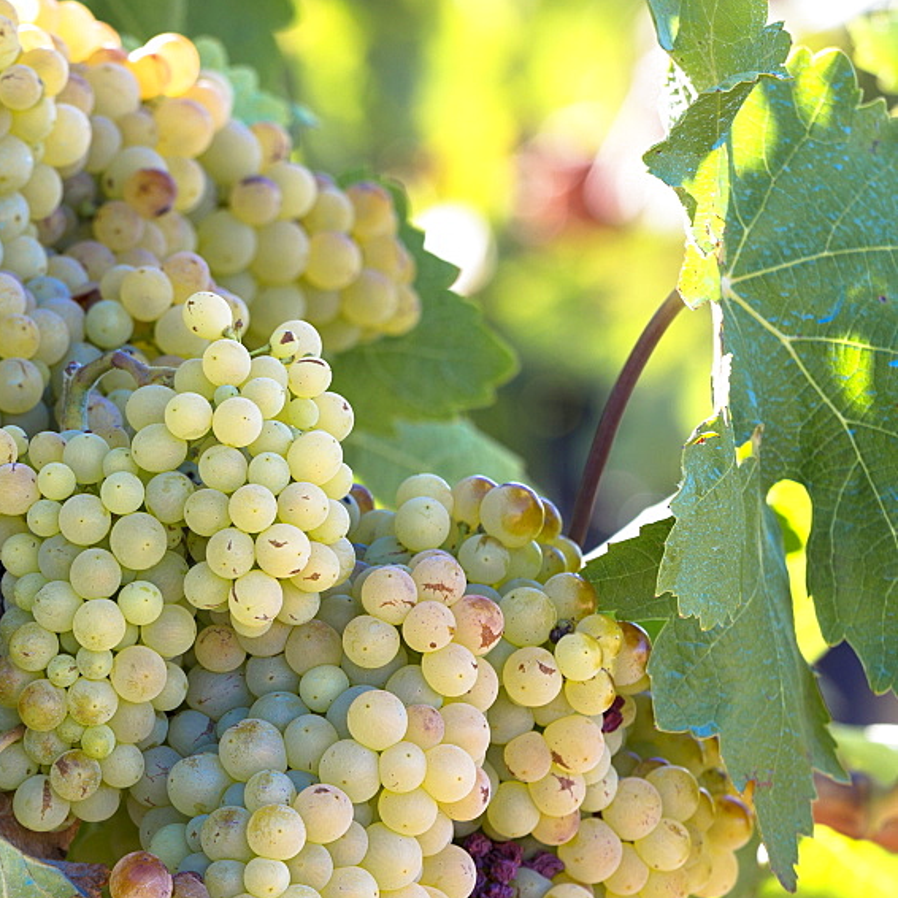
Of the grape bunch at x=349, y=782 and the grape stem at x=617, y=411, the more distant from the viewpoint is the grape stem.
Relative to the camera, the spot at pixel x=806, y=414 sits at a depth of fifty-six centimetres.
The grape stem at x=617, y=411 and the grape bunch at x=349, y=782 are fifteen centimetres apart.
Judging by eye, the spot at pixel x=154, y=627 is fifty-one centimetres from the camera.
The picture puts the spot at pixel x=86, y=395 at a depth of fifty-three centimetres.
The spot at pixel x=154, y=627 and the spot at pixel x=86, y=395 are six centimetres apart.
